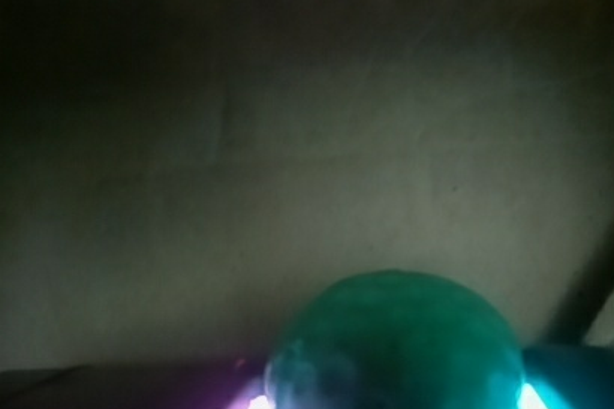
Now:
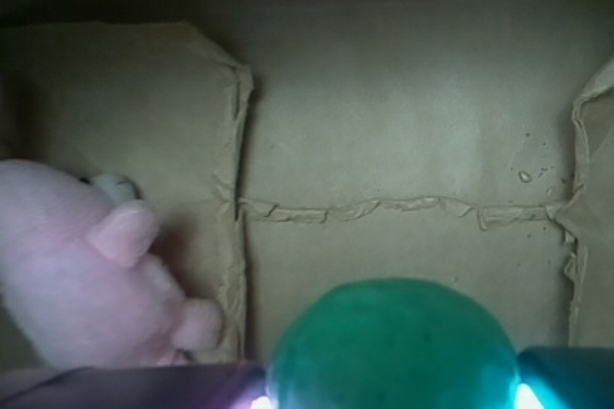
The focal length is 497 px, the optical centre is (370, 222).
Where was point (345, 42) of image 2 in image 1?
[130, 233]
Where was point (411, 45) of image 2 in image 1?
[267, 229]
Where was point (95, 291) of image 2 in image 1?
out of view
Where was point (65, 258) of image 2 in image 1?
out of view
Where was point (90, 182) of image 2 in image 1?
out of view
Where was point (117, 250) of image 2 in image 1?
out of view
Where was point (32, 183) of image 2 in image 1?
out of view
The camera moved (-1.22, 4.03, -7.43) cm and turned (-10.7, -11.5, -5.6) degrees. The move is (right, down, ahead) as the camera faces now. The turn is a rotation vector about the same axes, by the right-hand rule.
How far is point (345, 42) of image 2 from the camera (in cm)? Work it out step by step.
In image 1: (130, 233)
Lens distortion: small
Corrected for the turn = (130, 233) rotated by (10.7, 11.5, 5.6) degrees = (245, 124)
Parallax in x = 245 − 345 = -100 px
Pixels from centre = 245 − 370 = -125 px
Depth = (focal length × move right − pixels from centre × move ahead) ÷ parallax = (497 × (-1.22) − (-125) × (-7.43)) ÷ (-100) = (-606.34 − 928.75) ÷ (-100) = -1535.09 ÷ (-100) = 15.4 cm
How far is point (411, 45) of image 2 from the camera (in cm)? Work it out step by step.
In image 1: (267, 229)
Lens distortion: small
Corrected for the turn = (267, 229) rotated by (10.7, 11.5, 5.6) degrees = (372, 131)
Parallax in y = 131 − 45 = 86 px
Pixels from centre = 131 − 222 = -91 px
Depth = (focal length × move down − pixels from centre × move ahead) ÷ parallax = (497 × 4.03 − (-91) × (-7.43)) ÷ 86 = (2002.91 − 676.13) ÷ 86 = 1326.78 ÷ 86 = 15.4 cm
